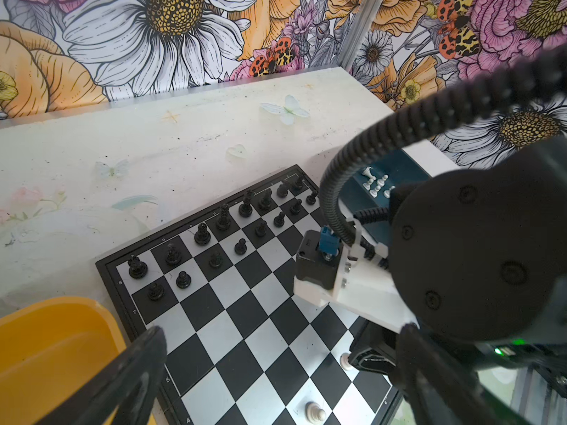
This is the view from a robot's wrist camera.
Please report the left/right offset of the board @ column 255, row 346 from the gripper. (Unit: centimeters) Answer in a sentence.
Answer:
The TCP must translate sideways to align with the board @ column 255, row 346, by 2.9 cm left.
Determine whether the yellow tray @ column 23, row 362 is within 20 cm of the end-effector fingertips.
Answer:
No
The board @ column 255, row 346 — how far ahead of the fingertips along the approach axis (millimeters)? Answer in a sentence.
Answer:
The fingertips would draw level with the board @ column 255, row 346 after a forward move of 108 mm.
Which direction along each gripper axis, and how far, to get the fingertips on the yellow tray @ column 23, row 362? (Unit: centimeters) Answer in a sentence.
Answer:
The TCP reaches the yellow tray @ column 23, row 362 after a tool-frame translation of 23.0 cm left, 12.6 cm down and 7.3 cm forward.
